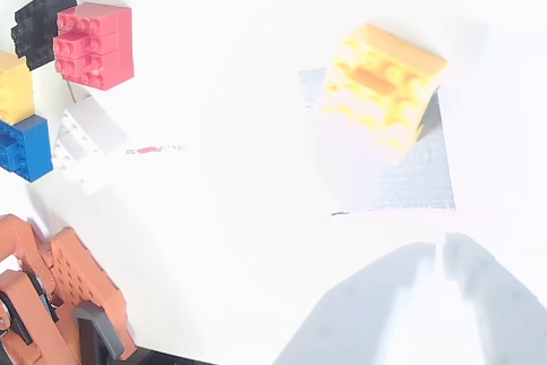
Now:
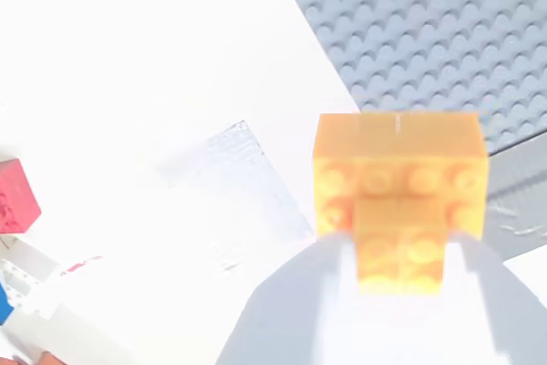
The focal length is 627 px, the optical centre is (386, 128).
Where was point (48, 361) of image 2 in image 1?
[67, 237]
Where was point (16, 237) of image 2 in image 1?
[90, 93]
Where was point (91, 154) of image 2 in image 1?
[224, 31]
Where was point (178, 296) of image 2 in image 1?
[258, 223]
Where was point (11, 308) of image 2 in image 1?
[51, 168]
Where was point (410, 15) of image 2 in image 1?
out of view
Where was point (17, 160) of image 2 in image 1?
[129, 10]
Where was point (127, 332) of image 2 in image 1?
[176, 241]
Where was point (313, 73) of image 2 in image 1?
[533, 34]
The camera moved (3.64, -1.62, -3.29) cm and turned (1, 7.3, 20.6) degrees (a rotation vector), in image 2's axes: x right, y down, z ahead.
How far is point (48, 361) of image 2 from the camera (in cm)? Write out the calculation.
Same point in image 1: (67, 237)
Lens distortion: too large to triangulate
Depth by eye ≈ 33.1 cm
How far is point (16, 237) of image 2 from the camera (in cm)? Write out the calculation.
Same point in image 1: (90, 93)
Lens distortion: too large to triangulate
Depth by eye ≈ 29.2 cm
